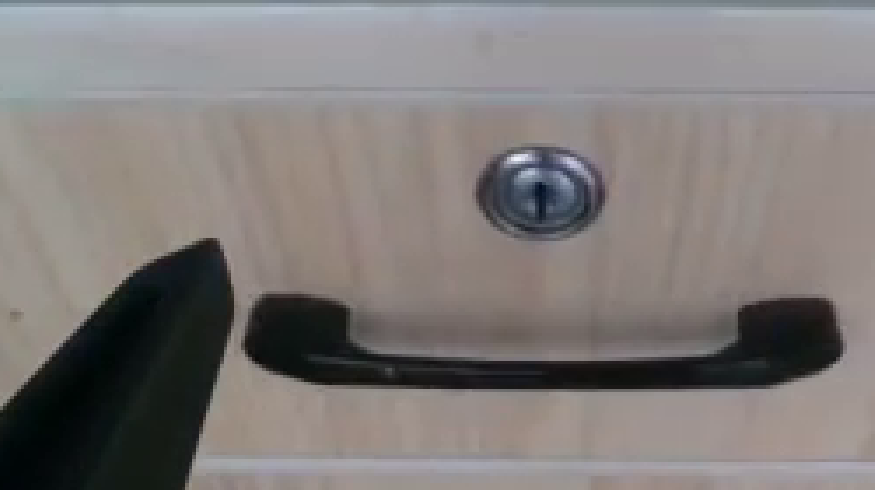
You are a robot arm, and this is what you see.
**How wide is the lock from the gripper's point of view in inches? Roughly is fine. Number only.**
1

